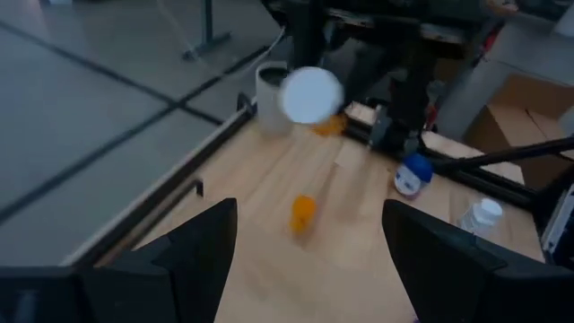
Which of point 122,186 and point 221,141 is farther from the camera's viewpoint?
point 122,186

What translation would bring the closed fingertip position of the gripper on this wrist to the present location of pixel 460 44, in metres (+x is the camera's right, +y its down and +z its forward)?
(0.116, -0.107, 0.101)

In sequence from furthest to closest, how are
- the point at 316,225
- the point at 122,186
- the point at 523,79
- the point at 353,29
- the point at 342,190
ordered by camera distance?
the point at 523,79
the point at 122,186
the point at 342,190
the point at 316,225
the point at 353,29

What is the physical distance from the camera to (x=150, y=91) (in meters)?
2.235

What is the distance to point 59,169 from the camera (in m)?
1.556

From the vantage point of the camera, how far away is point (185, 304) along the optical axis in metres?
0.063

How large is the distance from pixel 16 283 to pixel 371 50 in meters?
0.228

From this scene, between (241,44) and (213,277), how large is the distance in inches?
132.60

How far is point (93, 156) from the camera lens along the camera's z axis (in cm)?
166.3

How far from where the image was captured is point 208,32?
2945 mm

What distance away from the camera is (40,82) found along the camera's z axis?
2.070 meters

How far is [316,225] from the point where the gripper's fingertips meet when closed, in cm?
46.8

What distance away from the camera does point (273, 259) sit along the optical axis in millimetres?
338

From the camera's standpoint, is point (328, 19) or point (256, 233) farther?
point (256, 233)

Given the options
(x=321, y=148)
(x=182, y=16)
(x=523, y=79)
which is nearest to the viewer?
(x=321, y=148)

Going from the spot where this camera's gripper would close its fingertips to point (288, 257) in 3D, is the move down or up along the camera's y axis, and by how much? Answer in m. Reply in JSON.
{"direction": "down", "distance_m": 0.091}

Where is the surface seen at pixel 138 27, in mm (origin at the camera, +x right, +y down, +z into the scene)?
(-1580, -1438, 3024)

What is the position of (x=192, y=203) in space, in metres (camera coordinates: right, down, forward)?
(-0.124, 0.050, 0.373)

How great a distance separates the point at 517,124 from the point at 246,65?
2326mm

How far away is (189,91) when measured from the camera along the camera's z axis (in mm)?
2342

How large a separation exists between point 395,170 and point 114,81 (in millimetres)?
2339

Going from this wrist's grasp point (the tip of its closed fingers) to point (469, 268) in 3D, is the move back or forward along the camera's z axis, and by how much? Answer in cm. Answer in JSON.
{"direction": "back", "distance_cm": 4.5}

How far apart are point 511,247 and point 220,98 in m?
2.138

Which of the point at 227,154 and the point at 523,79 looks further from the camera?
the point at 523,79

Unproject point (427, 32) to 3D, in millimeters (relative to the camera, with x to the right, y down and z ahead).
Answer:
(102, -97, 212)

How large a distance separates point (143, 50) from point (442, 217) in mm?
2906

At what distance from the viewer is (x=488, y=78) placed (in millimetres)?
3364
